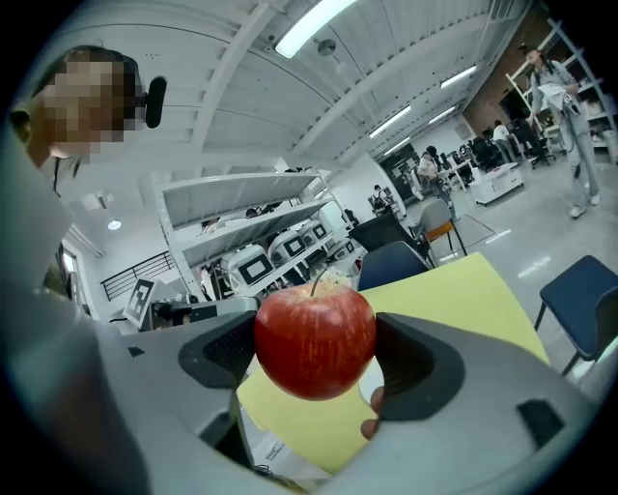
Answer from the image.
the red apple camera depth ... 0.06 metres
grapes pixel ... not in the image
camera depth of the surface at (305, 120) ... 2.11 metres
